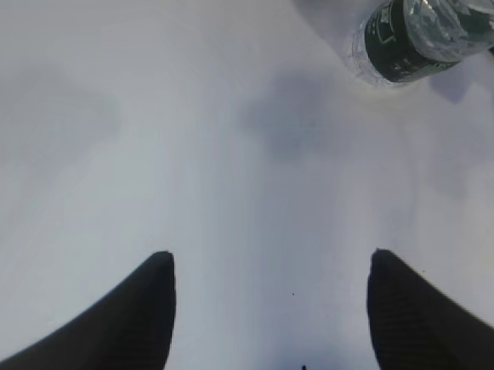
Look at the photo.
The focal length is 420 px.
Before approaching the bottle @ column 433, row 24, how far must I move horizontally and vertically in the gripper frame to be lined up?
The gripper should go 8.5cm right and 6.6cm up.
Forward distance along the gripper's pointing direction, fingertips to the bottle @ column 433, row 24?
Looks like 13.4cm.
